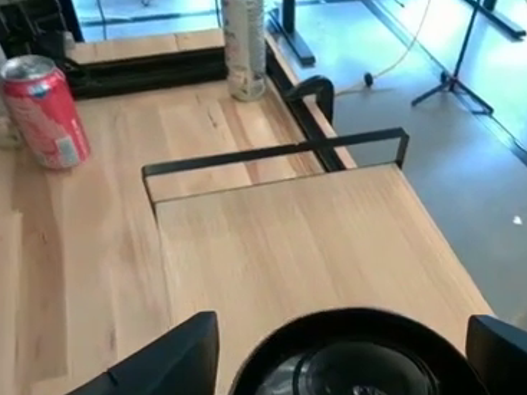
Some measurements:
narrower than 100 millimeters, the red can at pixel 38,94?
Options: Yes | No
Yes
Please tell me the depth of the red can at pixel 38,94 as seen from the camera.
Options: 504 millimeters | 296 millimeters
504 millimeters
